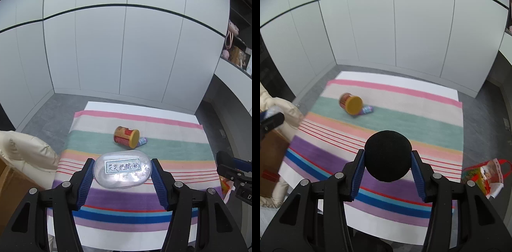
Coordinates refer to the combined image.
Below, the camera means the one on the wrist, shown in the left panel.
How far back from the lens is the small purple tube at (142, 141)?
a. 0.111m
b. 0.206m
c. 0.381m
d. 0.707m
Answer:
c.
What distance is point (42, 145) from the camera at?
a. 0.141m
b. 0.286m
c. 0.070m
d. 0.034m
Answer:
b.
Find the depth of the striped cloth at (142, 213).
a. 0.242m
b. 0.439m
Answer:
a.
